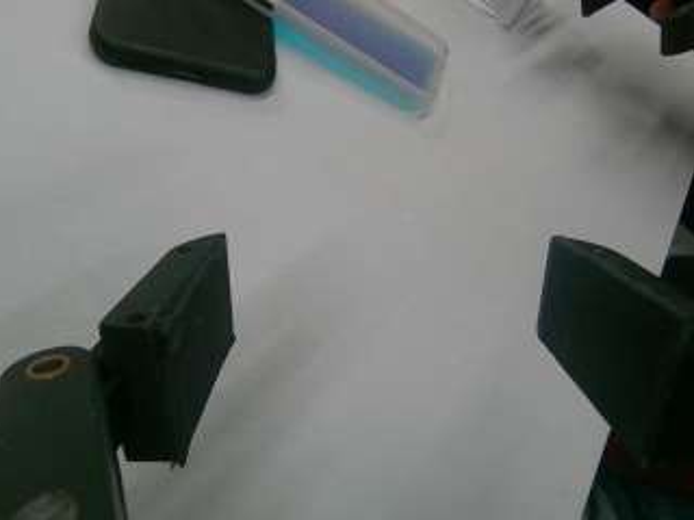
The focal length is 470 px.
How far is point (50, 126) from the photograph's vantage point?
167 millimetres

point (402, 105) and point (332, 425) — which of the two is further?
point (402, 105)

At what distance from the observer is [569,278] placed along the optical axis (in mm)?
96

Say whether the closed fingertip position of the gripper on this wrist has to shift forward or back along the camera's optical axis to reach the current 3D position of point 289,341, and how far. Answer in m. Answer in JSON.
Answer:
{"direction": "forward", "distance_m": 0.047}

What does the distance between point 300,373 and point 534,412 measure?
9.3cm

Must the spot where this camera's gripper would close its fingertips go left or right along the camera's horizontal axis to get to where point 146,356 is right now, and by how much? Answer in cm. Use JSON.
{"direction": "left", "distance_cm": 3.6}

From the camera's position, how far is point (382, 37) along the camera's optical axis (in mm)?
266

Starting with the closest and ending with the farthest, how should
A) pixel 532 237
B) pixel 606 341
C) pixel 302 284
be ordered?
1. pixel 606 341
2. pixel 302 284
3. pixel 532 237

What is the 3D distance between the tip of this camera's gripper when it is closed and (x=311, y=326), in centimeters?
6.0

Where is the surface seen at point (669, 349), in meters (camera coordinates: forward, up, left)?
(0.072, -0.014, -0.049)

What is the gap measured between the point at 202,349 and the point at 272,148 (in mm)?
135

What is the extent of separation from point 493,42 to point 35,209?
30.3cm

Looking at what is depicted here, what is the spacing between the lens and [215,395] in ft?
0.462

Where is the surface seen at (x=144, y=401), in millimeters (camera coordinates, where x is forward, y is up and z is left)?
(68, -21, 29)

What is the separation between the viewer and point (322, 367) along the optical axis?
15.8 cm

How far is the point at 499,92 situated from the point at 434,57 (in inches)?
1.87

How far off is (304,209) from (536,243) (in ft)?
0.389

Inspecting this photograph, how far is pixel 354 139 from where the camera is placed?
0.224 m

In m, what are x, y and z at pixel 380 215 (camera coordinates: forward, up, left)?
(0.204, 0.019, -0.014)

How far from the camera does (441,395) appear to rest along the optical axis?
16.9 cm

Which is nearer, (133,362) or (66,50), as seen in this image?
(133,362)

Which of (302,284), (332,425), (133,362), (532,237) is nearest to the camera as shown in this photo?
(133,362)

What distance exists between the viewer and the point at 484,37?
327 millimetres

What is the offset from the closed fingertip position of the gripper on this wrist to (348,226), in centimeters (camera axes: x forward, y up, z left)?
(8.2, 1.6, 0.7)

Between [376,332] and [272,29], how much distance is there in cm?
15.8

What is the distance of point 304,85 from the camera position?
231 millimetres

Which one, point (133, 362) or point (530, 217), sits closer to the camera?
point (133, 362)
